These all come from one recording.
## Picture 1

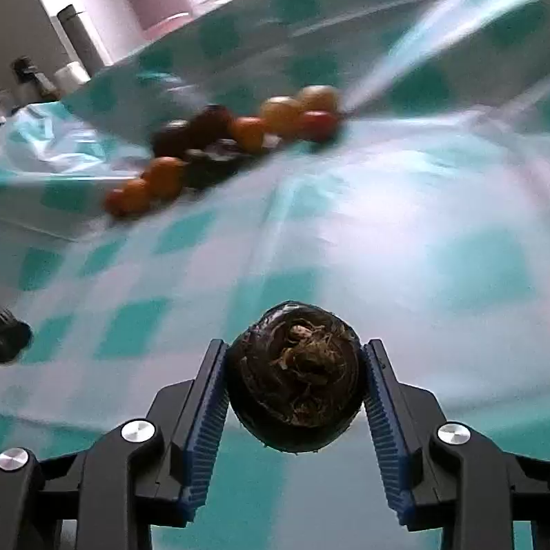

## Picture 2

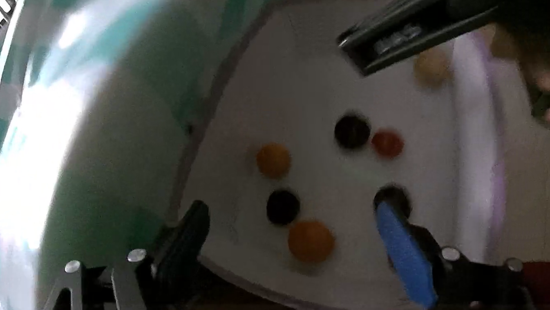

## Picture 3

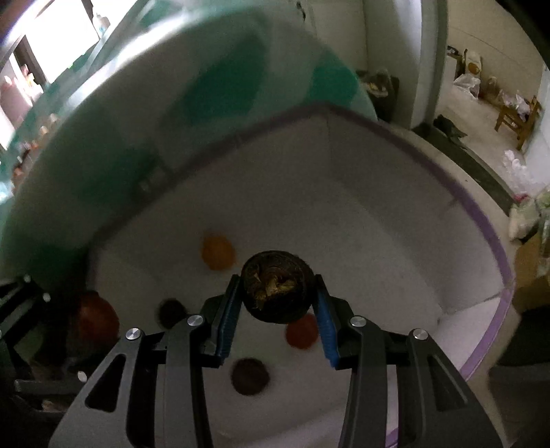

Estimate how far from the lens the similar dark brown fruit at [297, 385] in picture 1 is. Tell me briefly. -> Close to 9.6 centimetres.
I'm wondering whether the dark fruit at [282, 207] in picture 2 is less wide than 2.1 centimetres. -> no
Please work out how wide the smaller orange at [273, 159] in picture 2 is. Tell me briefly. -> The smaller orange at [273, 159] in picture 2: about 4.0 centimetres.
